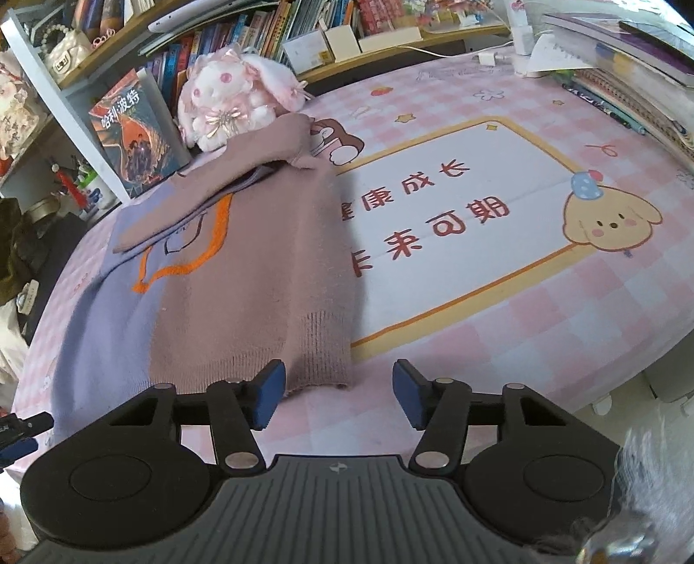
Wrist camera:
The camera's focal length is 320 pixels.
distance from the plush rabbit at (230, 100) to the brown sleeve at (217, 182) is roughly 21.3 centimeters
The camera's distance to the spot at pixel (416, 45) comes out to 47.9 centimeters.
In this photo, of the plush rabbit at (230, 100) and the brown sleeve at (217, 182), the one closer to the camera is the brown sleeve.
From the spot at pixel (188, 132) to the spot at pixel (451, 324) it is 55.9 centimeters.
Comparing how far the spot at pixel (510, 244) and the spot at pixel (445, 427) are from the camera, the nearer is the spot at pixel (445, 427).
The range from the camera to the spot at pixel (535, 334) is 14.9 centimeters.
